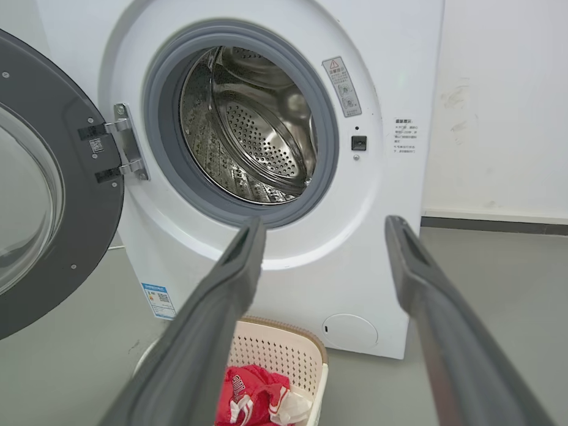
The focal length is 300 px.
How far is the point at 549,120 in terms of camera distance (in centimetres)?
79.7

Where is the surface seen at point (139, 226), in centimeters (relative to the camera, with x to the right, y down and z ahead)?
(-29.8, 2.8, 66.4)

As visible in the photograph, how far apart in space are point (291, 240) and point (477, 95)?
737mm

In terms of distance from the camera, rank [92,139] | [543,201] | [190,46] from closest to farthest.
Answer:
1. [190,46]
2. [92,139]
3. [543,201]

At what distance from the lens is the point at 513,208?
94.1 cm

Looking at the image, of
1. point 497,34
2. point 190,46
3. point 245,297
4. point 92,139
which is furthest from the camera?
point 497,34

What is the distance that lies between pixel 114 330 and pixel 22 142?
56.8cm

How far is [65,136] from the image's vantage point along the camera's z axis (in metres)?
0.494

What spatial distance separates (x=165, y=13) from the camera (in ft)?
1.484

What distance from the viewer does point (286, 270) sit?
1.938ft

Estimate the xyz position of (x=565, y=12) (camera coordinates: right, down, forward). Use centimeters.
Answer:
(73.4, -52.8, 67.7)

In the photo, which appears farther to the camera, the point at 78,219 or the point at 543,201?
the point at 543,201

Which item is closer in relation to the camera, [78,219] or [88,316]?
[78,219]

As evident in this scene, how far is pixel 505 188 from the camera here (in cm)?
92.3

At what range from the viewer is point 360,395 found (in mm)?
596

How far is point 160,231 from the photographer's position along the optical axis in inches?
25.51

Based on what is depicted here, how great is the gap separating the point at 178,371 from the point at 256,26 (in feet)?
1.499

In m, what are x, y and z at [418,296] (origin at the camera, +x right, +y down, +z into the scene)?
(0.036, 0.023, 0.078)

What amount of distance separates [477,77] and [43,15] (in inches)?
39.22

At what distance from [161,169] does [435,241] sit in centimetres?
86.6

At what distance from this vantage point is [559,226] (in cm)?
91.5

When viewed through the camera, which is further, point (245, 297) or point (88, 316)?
point (88, 316)

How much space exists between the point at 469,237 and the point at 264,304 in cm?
77.2
